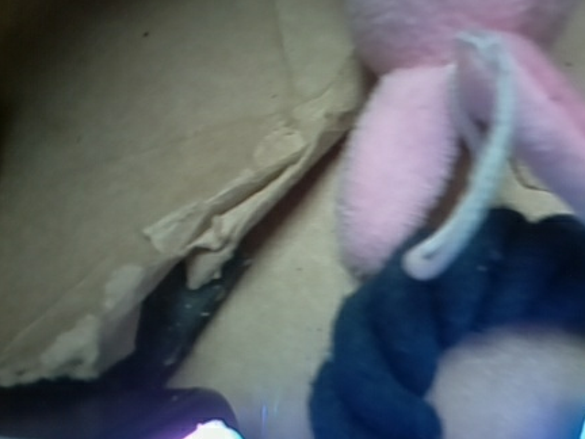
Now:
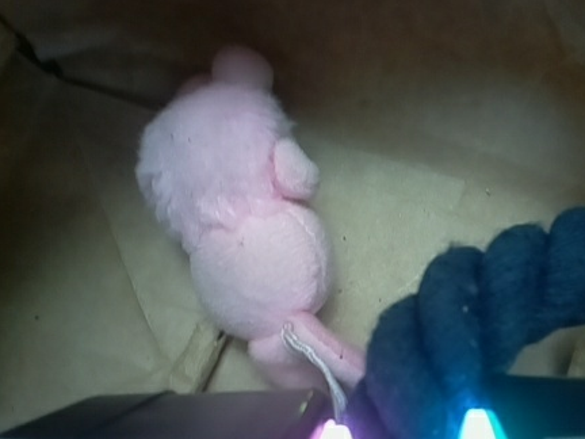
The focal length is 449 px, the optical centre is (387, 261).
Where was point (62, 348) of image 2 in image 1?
[166, 72]
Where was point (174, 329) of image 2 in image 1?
[319, 63]
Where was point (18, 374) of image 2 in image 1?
[100, 98]
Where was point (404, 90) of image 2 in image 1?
out of view
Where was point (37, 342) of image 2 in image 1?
[136, 62]
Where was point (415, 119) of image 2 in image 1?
out of view
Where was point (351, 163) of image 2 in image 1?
out of view
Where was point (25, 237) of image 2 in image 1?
out of view
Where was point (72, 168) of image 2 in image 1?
out of view
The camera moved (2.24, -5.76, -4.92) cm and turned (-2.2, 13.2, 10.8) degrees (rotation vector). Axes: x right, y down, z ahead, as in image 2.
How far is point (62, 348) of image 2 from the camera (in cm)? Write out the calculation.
Same point in image 1: (166, 72)
Lens distortion: too large to triangulate
Depth: about 12.6 cm
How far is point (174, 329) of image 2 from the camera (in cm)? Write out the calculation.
Same point in image 1: (319, 63)
Lens distortion: small
With the camera's turn undone = (319, 63) rotated by (2.2, -13.2, -10.8) degrees = (163, 54)
Shift in y = 54 - 329 = -275 px
Pixels from centre = 54 - 261 = -207 px
Depth = (focal length * move down - pixels from centre * move ahead) / shift = (449 * (-5.76) - (-207) * (-4.92)) / (-275) = (-2586.24 - 1018.44) / (-275) = -3604.68 / (-275) = 13.1 cm
